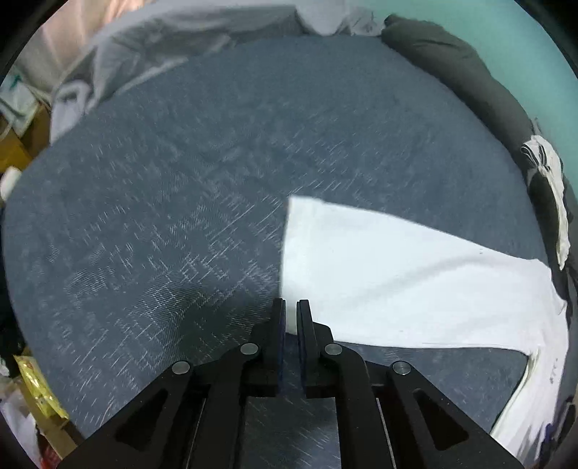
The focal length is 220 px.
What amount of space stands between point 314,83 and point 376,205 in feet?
0.696

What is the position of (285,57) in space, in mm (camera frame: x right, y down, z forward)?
(-4, -324, 284)

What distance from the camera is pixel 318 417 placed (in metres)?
0.125

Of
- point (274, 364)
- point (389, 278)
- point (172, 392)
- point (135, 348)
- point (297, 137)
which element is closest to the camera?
point (172, 392)

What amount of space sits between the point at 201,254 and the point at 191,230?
21mm

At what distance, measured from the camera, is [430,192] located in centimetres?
22.2

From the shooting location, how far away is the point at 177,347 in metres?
0.131

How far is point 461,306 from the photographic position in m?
0.171

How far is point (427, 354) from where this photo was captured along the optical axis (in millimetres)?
152

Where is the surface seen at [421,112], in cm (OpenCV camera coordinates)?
(24.9, -24.9, 30.8)

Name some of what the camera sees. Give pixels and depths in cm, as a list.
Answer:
- blue bed (162, 217): 16.0 cm
- cuff (300, 231): 17.6 cm

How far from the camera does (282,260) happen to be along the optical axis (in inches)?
6.52

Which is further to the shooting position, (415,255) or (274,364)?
(415,255)

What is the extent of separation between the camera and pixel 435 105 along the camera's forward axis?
1.146ft

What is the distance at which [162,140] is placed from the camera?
0.606 ft

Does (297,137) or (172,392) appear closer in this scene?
(172,392)

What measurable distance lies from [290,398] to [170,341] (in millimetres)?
93

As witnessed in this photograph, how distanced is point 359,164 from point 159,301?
0.220m
